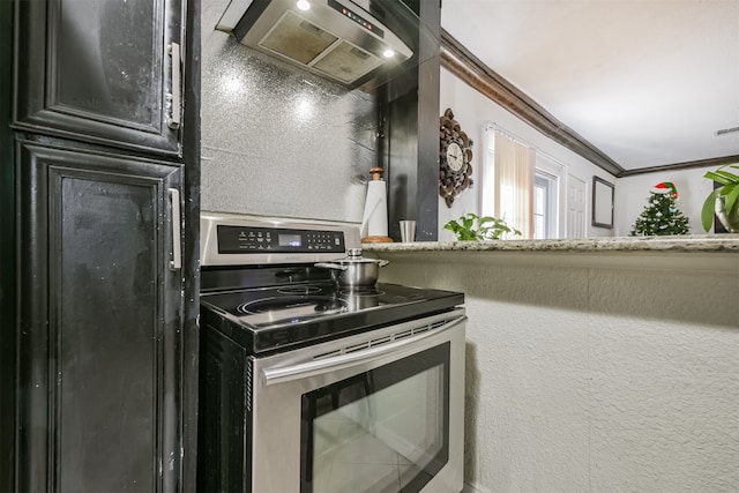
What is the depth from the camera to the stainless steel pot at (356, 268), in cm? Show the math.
Opposite edges: (315, 262), (372, 288)
Real size across the line of sight ≈ 20.0 cm
Size in pixels = √((372 − 315)² + (288 − 262)²) = 63 px
Focal length ≈ 320 px
Distance = focal length × real size / size in pixels = 320 × 20.0 / 63 = 101.6 cm
